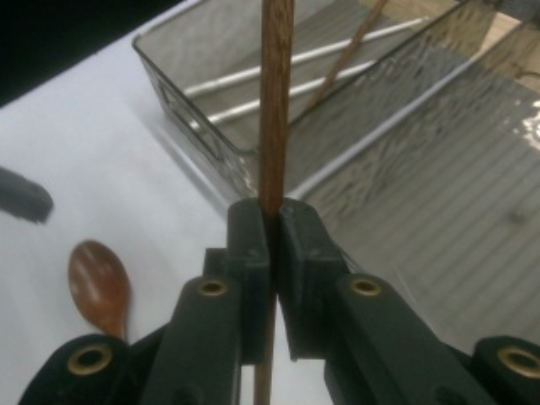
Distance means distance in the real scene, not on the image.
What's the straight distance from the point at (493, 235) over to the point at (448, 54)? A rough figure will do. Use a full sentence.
The estimated distance from the point at (448, 54) to the point at (493, 235) is 0.14 m.
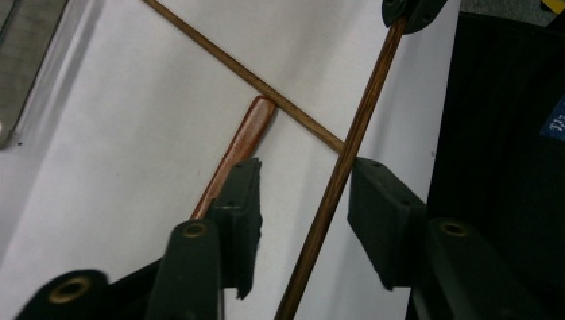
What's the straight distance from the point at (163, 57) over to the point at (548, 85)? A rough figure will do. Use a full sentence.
The estimated distance from the point at (548, 85) to the point at (163, 57) is 0.29 m.
